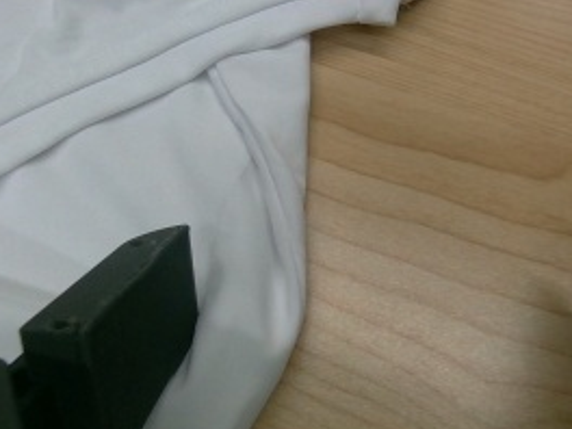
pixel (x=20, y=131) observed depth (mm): 131
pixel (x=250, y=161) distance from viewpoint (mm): 112
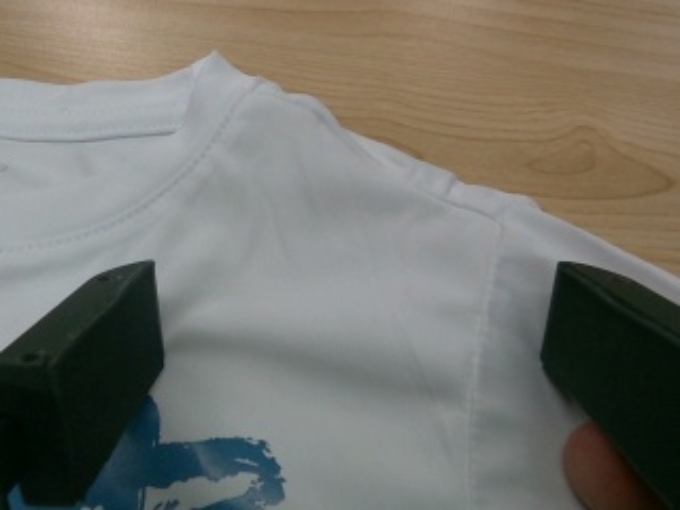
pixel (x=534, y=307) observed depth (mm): 95
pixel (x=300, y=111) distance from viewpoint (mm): 117
